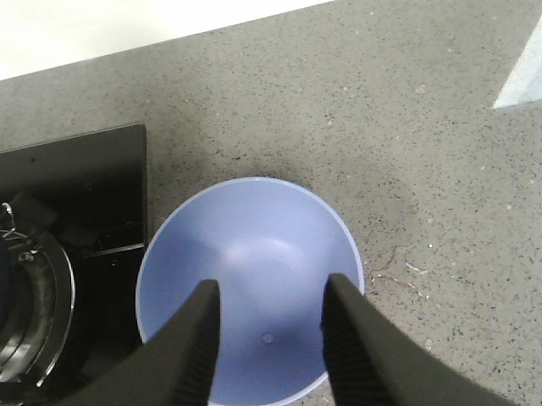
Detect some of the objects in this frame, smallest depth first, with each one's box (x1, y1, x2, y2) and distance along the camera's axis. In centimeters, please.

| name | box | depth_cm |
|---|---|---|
| blue plastic bowl | [136, 178, 363, 406] | 34.1 |
| black gas stove | [0, 124, 147, 405] | 39.3 |

